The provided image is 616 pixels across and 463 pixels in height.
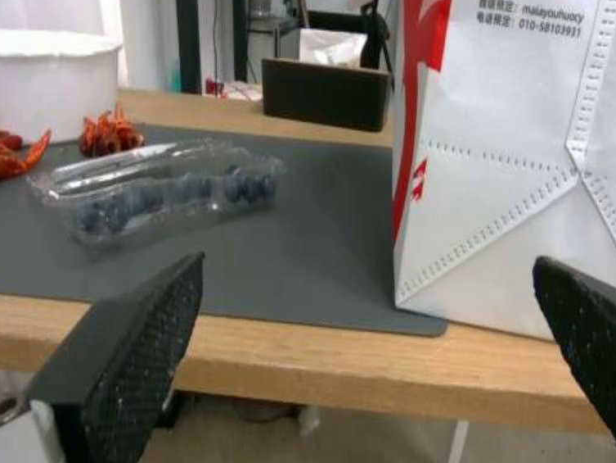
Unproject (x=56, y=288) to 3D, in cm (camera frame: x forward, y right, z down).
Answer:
(29.5, -18.0, 3.1)

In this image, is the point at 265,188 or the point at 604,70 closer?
the point at 604,70

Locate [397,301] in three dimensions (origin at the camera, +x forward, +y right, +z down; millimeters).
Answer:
(288, 66, 39)

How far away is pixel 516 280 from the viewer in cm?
24.3

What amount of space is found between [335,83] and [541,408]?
54.1 centimetres

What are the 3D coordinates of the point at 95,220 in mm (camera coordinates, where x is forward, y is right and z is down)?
(348, -179, -7)

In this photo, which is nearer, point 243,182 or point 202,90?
point 243,182

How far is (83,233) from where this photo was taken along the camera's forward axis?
34.4cm

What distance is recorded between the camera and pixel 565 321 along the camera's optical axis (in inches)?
4.02

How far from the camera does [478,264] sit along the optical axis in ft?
0.820

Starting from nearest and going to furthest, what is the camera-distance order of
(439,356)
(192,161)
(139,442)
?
(139,442) → (439,356) → (192,161)

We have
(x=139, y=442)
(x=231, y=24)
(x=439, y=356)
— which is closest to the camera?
(x=139, y=442)

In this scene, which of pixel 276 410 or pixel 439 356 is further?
pixel 276 410

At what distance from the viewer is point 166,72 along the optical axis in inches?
41.87

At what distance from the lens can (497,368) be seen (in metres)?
0.249

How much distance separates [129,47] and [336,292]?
2.596 feet

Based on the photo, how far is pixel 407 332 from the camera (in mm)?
274

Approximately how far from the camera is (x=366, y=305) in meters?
0.299

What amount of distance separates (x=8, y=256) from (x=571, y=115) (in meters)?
0.397

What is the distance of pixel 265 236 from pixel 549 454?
4.063 ft

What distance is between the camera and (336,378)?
0.246 metres

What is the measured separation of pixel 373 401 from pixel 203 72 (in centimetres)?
102.2

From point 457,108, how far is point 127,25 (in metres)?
0.854
